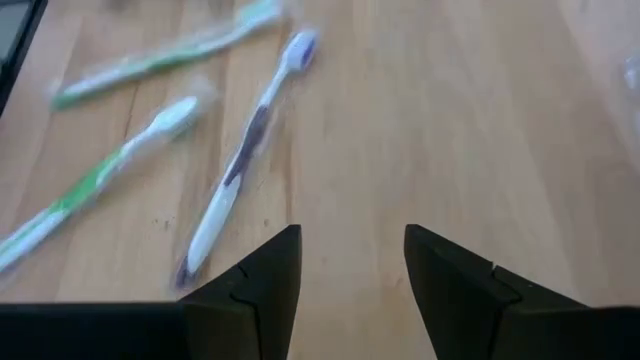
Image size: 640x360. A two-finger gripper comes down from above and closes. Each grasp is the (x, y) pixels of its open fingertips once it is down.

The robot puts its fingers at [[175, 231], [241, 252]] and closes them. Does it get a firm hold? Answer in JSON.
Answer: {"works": false, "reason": "slips"}

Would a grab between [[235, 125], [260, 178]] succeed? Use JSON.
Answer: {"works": false, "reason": "slips"}

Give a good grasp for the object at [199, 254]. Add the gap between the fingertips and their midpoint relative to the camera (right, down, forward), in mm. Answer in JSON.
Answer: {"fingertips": [[217, 143], [278, 158]], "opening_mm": 44, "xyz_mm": [-47, -20, 203]}

